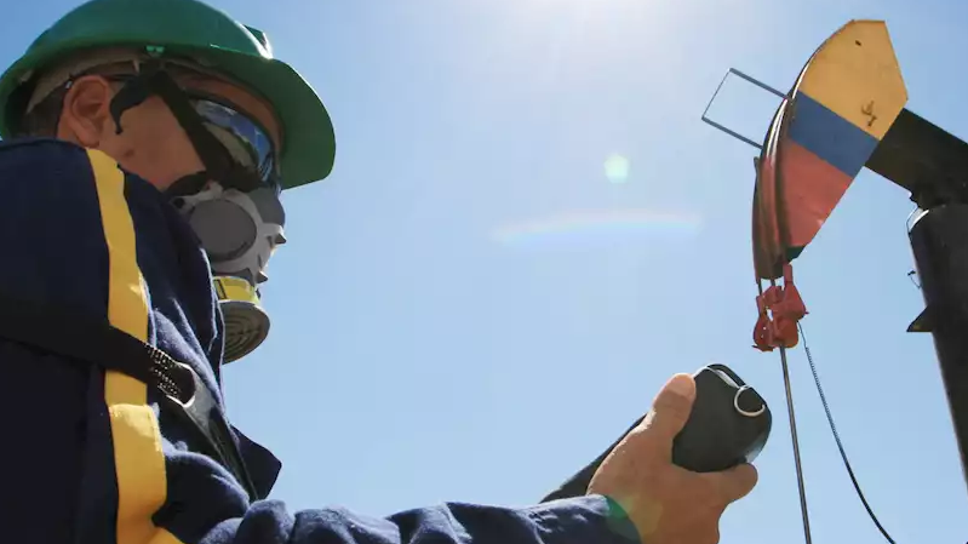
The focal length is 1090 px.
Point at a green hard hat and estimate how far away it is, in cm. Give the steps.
Pixel: (185, 44)
Edges: (43, 32), (321, 103)
Size in the image = sqrt((321 - 43)**2 + (103 - 32)**2) = 287 px
Actual size ~ 26.5 cm
Distance = focal length * actual size / size in the image = 1090 * 26.5 / 287 = 100.6 cm
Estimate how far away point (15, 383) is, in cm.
51.7
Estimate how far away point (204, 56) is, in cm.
97.3
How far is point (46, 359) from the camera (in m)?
0.525
